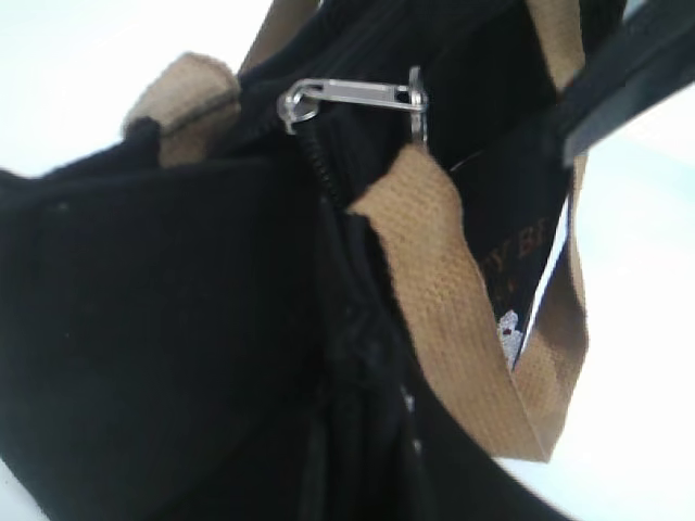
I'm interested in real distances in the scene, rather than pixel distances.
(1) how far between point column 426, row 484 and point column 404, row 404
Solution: 0.021 meters
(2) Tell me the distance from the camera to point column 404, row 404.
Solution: 0.090 meters
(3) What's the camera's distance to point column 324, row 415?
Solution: 0.087 meters
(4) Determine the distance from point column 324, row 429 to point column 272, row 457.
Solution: 0.011 meters
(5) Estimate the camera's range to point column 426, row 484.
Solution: 0.069 meters
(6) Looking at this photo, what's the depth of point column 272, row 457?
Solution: 0.075 meters
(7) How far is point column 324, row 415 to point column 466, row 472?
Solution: 0.025 meters
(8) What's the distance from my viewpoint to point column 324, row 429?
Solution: 0.083 meters
